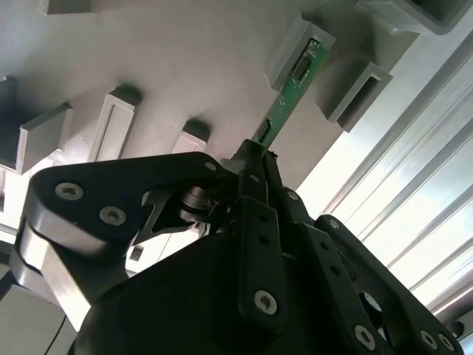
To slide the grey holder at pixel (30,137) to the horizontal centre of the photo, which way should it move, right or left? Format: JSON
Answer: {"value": "right"}
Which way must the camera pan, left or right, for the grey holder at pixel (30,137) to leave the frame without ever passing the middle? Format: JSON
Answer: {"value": "right"}
